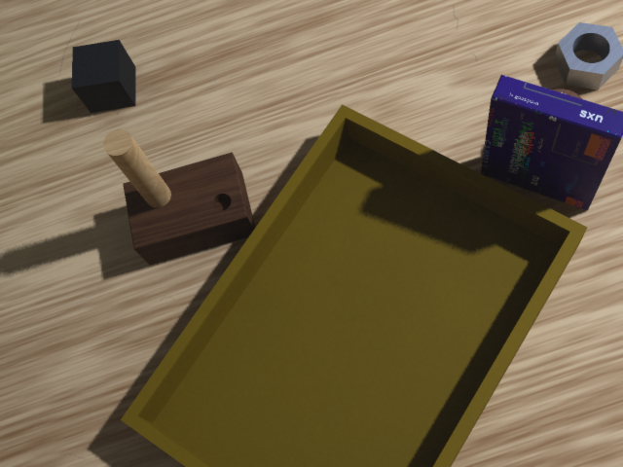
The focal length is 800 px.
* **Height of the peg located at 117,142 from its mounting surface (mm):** 64
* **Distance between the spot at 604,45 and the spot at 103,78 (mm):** 294
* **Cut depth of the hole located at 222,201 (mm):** 6
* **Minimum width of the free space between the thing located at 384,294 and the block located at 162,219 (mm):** 8
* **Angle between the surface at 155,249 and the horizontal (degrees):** 90
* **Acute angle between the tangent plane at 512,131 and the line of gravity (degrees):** 0
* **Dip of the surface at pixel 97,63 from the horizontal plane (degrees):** 0
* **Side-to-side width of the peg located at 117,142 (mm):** 14
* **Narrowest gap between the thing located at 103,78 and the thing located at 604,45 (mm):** 257
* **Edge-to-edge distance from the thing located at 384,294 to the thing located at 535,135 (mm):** 12
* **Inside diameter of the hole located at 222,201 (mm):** 10
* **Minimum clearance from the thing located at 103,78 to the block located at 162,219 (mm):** 66
